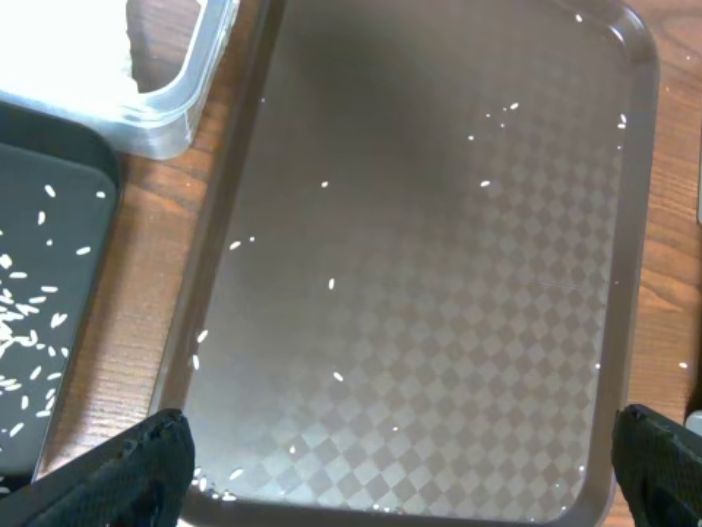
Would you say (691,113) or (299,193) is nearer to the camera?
(299,193)

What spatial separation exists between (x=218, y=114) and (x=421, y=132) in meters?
0.128

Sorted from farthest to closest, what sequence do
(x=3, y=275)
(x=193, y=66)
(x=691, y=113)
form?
(x=691, y=113) → (x=3, y=275) → (x=193, y=66)

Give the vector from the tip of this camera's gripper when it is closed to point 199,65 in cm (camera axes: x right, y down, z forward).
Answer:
(-6.7, -11.1, 9.6)

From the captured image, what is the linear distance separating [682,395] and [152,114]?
0.407 metres

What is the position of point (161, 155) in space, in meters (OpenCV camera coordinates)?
(-0.102, -0.058, 0.268)

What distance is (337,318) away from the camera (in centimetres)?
29.0

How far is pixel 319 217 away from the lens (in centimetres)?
29.3

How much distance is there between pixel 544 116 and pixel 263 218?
218 millimetres

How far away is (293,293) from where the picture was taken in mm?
285

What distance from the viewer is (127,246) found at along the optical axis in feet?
0.879

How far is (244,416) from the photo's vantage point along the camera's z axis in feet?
0.892

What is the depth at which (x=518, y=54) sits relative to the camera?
1.115 ft

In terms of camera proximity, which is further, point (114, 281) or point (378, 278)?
point (378, 278)

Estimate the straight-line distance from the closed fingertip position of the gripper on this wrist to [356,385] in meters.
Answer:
0.198

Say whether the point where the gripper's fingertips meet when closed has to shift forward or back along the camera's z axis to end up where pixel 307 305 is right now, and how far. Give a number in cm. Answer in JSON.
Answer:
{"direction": "forward", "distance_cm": 19.1}

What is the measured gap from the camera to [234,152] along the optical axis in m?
0.284

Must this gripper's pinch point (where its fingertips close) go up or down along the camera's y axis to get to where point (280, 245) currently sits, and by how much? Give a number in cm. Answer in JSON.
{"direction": "up", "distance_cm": 4.5}

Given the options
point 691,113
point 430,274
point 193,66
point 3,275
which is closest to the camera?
point 193,66

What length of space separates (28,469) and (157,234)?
0.129 m

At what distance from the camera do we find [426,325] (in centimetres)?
30.3

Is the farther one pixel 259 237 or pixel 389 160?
pixel 389 160

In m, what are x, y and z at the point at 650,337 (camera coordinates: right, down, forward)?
(0.233, 0.058, 0.347)

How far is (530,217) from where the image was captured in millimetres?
329

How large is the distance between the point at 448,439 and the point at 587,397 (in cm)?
11.2

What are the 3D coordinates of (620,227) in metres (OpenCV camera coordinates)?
(0.208, -0.028, 0.346)

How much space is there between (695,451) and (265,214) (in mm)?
248
